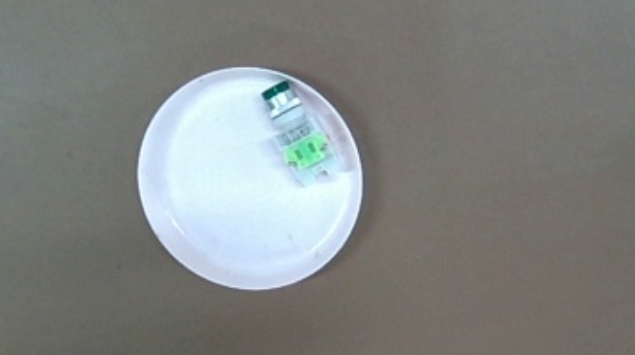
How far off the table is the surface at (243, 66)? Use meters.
0.000 metres
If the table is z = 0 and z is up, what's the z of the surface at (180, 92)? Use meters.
0.015 metres
